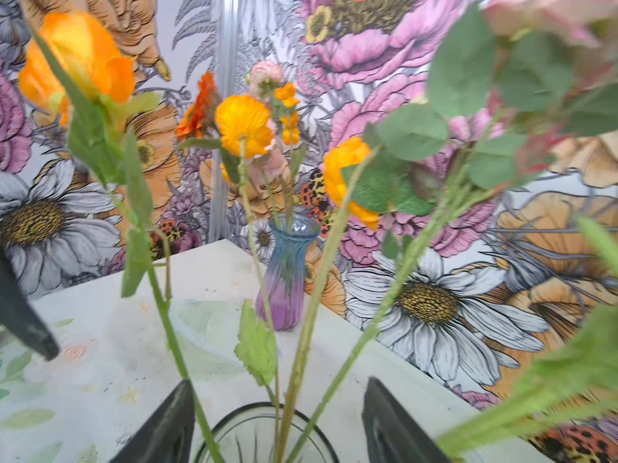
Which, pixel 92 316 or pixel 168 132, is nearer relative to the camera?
pixel 92 316

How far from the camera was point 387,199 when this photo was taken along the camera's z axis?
185mm

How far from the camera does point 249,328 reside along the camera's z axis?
0.656 ft

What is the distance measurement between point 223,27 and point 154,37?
180 mm

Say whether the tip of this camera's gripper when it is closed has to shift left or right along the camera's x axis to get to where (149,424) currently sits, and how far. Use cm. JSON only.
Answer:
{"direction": "left", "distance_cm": 3.1}

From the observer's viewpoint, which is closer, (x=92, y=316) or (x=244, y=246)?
(x=92, y=316)

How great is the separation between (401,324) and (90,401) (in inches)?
22.63

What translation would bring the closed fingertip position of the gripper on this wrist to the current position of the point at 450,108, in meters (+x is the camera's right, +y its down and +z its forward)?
(0.094, -0.123, 0.077)

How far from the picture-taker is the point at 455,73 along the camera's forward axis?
16.3 centimetres

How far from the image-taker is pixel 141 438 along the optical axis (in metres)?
0.06

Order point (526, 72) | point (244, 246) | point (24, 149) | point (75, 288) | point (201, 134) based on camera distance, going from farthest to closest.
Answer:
point (244, 246), point (75, 288), point (24, 149), point (201, 134), point (526, 72)

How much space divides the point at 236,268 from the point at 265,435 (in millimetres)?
554

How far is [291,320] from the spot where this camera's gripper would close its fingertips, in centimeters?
47.1

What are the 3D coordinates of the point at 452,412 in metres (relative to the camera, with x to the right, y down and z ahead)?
(0.255, 0.305, 0.484)

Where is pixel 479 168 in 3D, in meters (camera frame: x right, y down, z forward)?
(0.102, -0.035, 0.174)

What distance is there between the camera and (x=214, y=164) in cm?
77.6

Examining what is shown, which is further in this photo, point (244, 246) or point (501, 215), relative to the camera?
point (244, 246)

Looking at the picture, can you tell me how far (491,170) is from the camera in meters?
0.17

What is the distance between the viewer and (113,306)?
0.49 meters

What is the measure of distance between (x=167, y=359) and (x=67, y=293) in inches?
11.25

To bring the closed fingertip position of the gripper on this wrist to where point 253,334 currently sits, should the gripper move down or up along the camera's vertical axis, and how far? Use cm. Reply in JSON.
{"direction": "down", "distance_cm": 2.1}

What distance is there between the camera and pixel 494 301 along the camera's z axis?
478 millimetres

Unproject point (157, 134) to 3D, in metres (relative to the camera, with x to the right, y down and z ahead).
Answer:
(-0.376, -0.223, 0.613)

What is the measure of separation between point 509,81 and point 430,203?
73 millimetres

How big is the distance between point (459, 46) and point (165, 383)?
0.51m

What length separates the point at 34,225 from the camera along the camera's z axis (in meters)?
0.47

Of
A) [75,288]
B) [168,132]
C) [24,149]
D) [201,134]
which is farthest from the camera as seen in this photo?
[168,132]
